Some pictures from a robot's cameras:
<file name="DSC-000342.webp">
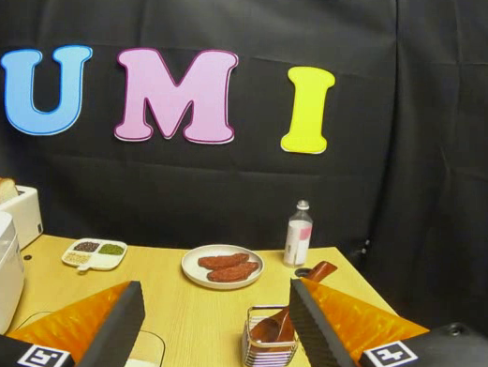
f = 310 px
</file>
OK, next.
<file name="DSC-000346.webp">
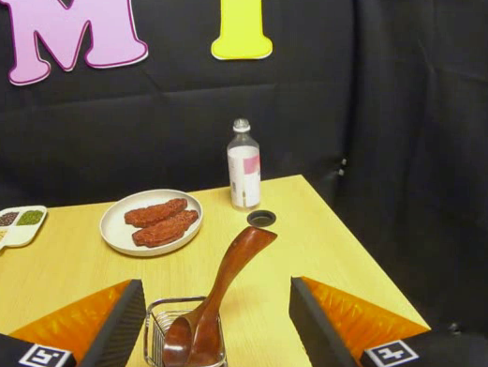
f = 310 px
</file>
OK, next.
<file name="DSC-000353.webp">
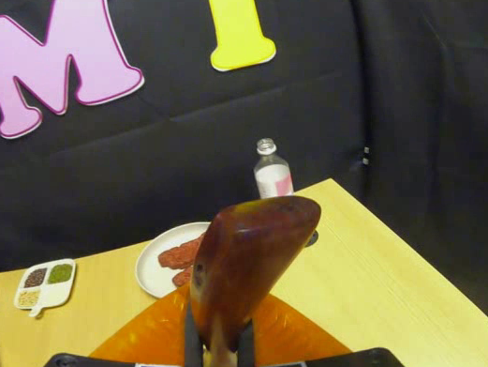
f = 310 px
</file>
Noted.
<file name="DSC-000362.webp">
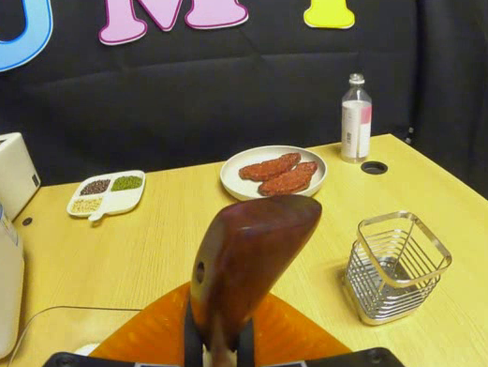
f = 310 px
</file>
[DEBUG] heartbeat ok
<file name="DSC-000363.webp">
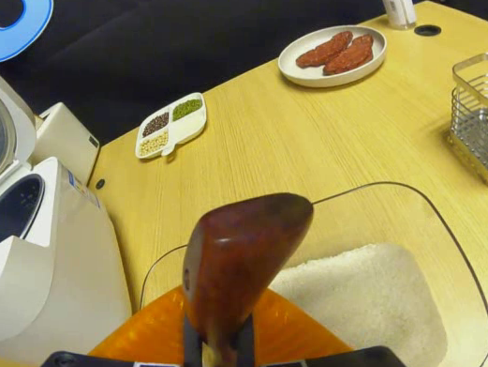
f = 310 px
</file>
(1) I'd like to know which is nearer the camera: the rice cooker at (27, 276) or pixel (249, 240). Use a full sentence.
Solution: Looking at the rice cooker at (27, 276) and pixel (249, 240), what sits nearer the lens is pixel (249, 240).
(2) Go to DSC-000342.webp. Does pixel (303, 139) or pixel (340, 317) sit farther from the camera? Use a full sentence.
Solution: Of pixel (303, 139) and pixel (340, 317), the one farther from the camera is pixel (303, 139).
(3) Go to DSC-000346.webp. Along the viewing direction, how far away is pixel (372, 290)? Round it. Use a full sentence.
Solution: The camera sees pixel (372, 290) at a depth of 39 centimeters.
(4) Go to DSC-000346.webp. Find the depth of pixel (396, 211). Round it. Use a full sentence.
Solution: The estimated depth of pixel (396, 211) from the camera is 82 centimeters.
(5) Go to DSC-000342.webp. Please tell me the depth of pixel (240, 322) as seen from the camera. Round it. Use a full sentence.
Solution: The z-distance from the camera to pixel (240, 322) is 53 centimeters.
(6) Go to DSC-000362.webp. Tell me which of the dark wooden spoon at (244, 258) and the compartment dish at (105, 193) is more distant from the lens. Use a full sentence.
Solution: Comparing the dark wooden spoon at (244, 258) with the compartment dish at (105, 193), the object at greater depth is the compartment dish.
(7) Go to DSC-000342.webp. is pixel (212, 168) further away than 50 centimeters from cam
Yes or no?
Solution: yes
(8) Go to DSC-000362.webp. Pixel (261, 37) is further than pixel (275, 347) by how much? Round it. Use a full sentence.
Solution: Pixel (261, 37) is farther from the camera than pixel (275, 347) by 57 centimeters.
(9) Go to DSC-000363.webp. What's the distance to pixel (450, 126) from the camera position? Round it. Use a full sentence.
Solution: The camera depth at pixel (450, 126) is 30 centimeters.
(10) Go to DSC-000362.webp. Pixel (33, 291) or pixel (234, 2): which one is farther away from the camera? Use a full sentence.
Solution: Between pixel (33, 291) and pixel (234, 2), the more distant from the lens is pixel (234, 2).
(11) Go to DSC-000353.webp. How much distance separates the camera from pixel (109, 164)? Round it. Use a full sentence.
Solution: Pixel (109, 164) has a depth from the camera of 63 centimeters.
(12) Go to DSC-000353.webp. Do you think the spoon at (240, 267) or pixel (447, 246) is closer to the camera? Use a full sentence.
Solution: Looking at the spoon at (240, 267) and pixel (447, 246), the camera sits closer to the spoon at (240, 267).
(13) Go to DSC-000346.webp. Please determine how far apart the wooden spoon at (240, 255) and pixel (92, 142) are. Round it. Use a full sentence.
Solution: From the wooden spoon at (240, 255) to pixel (92, 142) it is 58 centimeters.
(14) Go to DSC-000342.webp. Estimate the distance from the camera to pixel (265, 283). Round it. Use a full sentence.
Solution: Measured from the camera, pixel (265, 283) is 68 centimeters away.
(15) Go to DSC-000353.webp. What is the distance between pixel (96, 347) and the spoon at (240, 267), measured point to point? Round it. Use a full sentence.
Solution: The direct distance between pixel (96, 347) and the spoon at (240, 267) works out to 48 centimeters.
